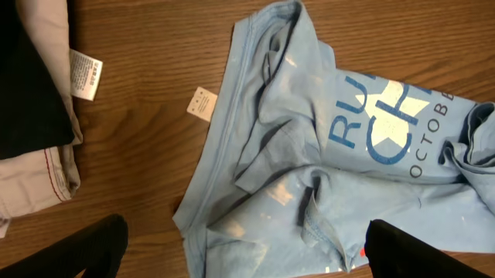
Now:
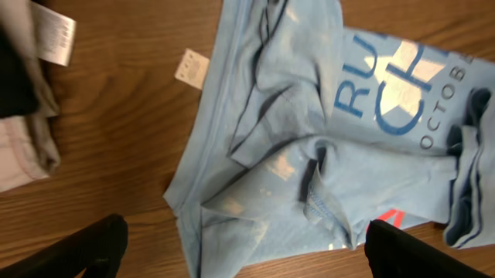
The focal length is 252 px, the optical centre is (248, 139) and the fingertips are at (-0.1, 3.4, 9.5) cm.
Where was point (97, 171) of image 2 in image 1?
[112, 194]
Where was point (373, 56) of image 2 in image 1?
[363, 94]
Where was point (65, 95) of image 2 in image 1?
[89, 125]
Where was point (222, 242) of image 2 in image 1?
[225, 263]
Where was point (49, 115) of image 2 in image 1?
[75, 143]
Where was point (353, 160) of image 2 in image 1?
[346, 188]
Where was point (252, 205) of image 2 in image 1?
[253, 228]
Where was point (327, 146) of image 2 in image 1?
[321, 175]
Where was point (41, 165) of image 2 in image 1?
[67, 189]
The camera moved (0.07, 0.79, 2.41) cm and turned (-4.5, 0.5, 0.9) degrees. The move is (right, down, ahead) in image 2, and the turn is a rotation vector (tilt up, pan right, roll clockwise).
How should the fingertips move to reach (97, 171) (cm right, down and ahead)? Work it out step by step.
Match in image 1: (112, 194)
Lens distortion: small, but there's too little parallax to triangulate reliably
Estimated depth ≈ 21.4 cm
Right of the camera ≈ -13.0 cm
Down from the camera ≈ 2.7 cm
From the fingertips = (right, down, depth) - fingertips = (-13.0, 2.7, 21.4) - (-0.1, 3.4, 9.5) = (-12.9, -0.7, 11.9) cm
Between the fingers? no
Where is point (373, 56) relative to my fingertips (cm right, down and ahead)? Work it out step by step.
Match in image 1: (363, 94)
Lens distortion: small
With the camera's turn undone = (363, 94) rotated by (4.5, -0.5, -0.9) degrees = (361, 72)
Disparity in y = 72 - 56 = 16 px
Pixels from centre = 72 - 139 = -67 px
Depth = (focal length · move down - pixels from centre · move ahead) / disparity = (252 · 0.79 - (-67) · 2.41) / 16 = (199.08 - (-161.47)) / 16 = 360.55 / 16 = 22.5 cm
Right of the camera ≈ 11.3 cm
Down from the camera ≈ -7.5 cm
From the fingertips = (right, down, depth) - fingertips = (11.3, -7.5, 22.5) - (-0.1, 3.4, 9.5) = (11.4, -10.9, 13.0) cm
Between the fingers? no
